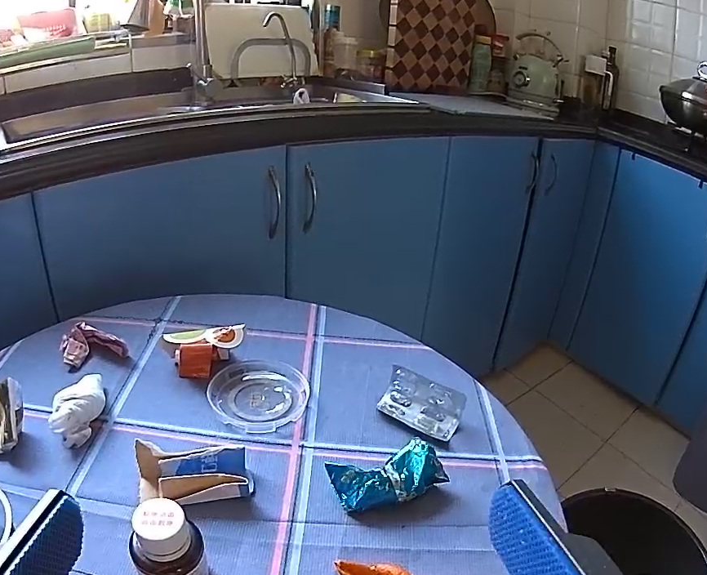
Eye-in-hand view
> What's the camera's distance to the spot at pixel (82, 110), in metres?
0.928
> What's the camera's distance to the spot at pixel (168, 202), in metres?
0.645
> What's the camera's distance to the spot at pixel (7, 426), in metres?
0.322
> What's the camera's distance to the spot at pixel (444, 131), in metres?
0.946
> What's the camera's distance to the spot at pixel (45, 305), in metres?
0.576
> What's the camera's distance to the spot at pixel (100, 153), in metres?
0.560
